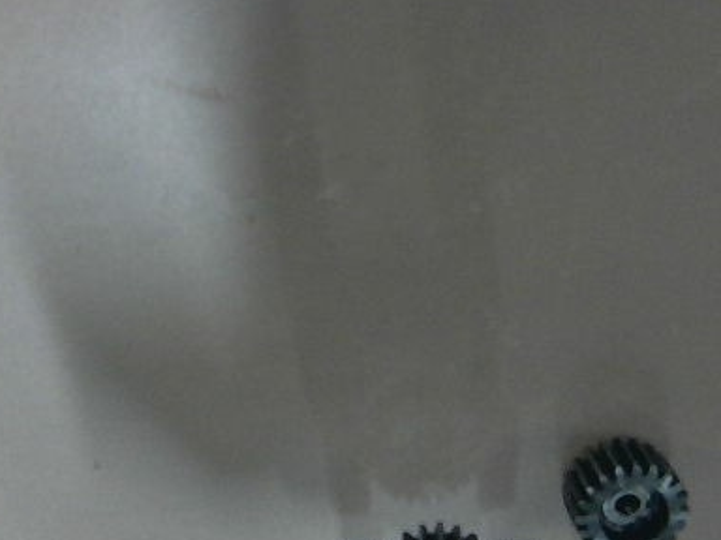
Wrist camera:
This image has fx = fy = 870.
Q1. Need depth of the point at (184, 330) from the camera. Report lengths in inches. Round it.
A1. 6 inches

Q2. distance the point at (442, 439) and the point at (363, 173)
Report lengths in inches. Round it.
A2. 2 inches

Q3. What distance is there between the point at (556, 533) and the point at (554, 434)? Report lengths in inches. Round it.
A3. 1 inch

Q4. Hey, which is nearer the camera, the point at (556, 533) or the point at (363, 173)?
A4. the point at (363, 173)

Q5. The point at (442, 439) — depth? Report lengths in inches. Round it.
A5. 7 inches

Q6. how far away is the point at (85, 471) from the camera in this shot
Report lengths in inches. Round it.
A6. 7 inches

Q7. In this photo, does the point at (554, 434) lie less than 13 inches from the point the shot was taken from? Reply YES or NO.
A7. YES

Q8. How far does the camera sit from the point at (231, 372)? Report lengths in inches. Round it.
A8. 6 inches

